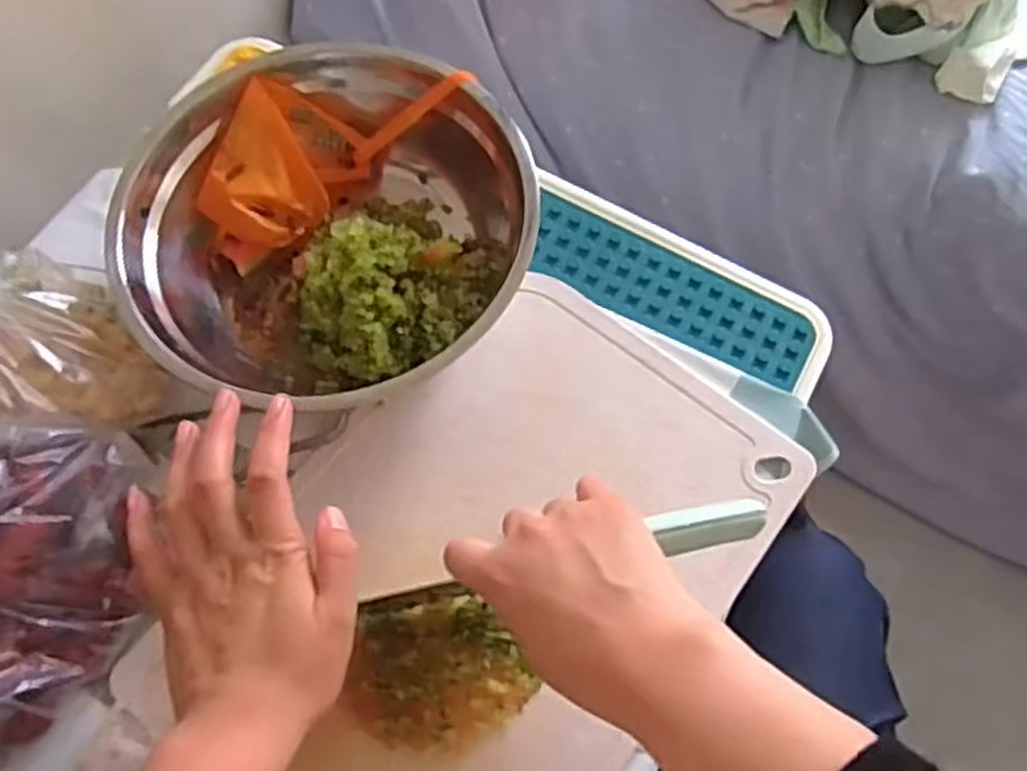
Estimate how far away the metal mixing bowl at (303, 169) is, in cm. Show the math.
Edges: (104, 231), (537, 231)
Real size ≈ 27.4 cm
Size in the image = 537 − 104 = 433 px
Focal length ≈ 830 px
Distance from the camera = focal length × real size / size in the image = 830 × 27.4 / 433 = 52.5 cm
